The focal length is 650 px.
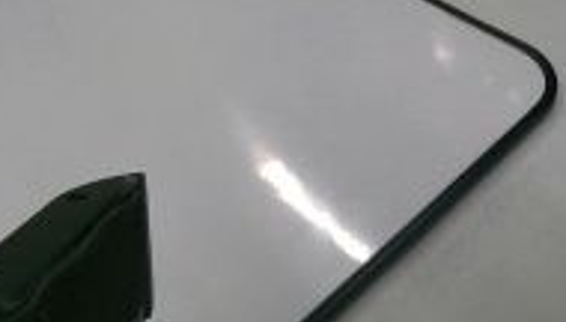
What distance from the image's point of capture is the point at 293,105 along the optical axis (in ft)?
0.615

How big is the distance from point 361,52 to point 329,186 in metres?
0.052

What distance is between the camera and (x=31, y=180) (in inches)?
7.22

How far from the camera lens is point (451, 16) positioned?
0.669 feet

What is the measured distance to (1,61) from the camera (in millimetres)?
219

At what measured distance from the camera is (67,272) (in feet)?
0.233

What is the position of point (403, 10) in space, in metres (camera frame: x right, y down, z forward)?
(0.040, -0.049, 0.208)

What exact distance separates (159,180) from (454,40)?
3.84 inches

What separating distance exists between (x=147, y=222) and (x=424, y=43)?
0.432 feet

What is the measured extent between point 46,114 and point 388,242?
0.363 ft

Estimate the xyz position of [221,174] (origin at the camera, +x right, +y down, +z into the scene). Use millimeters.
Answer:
(-16, 4, 175)

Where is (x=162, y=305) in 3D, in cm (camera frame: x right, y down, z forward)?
(-2.7, 3.3, 15.2)

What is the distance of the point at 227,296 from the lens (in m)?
0.151

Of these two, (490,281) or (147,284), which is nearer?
(147,284)

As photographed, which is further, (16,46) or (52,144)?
(16,46)

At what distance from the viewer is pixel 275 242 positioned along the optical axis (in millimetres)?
159

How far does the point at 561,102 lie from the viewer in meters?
0.178

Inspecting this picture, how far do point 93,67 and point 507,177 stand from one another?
131mm

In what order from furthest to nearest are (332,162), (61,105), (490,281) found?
(61,105) → (332,162) → (490,281)

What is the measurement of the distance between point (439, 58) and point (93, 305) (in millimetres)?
143

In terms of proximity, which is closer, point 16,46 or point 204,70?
point 204,70

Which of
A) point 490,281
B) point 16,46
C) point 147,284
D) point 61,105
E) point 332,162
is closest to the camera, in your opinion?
point 147,284

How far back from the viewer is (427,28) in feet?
0.660
